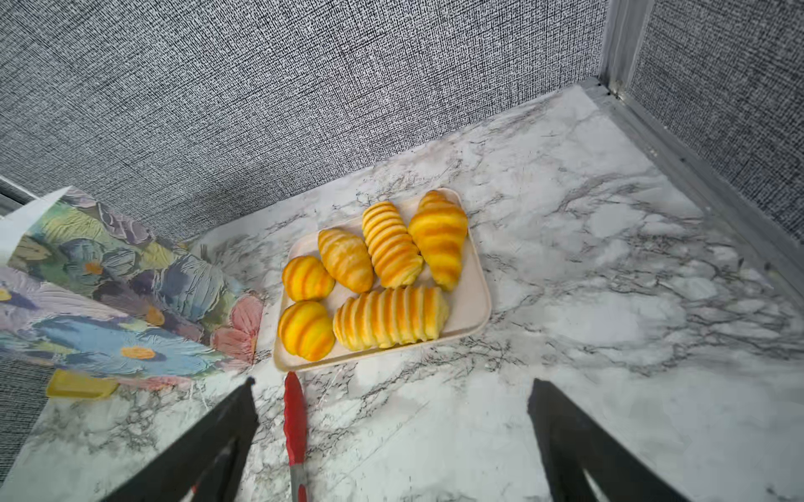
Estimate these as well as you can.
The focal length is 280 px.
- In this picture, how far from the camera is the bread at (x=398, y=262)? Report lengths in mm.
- Depth: 371 mm.
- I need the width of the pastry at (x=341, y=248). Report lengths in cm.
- Approximately 6.7 cm.
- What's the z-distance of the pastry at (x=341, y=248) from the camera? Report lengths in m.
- Around 0.404 m.
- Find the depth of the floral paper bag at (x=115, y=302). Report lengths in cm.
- Roughly 28.3 cm from the viewpoint.
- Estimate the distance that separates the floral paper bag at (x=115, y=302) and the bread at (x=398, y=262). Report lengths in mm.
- ~301 mm
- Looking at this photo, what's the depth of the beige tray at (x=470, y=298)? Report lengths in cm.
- 35.0 cm or so.
